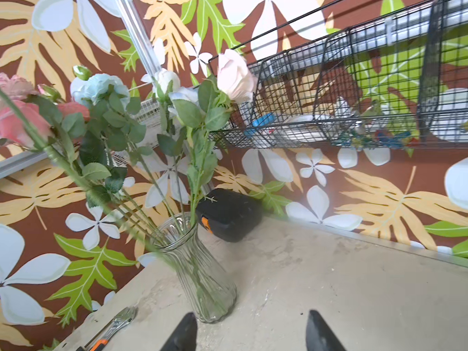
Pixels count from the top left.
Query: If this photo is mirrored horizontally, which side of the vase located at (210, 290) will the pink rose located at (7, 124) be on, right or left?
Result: right
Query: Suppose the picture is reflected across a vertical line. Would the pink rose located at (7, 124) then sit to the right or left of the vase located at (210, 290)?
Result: right
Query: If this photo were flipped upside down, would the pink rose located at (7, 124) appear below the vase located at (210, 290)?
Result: yes
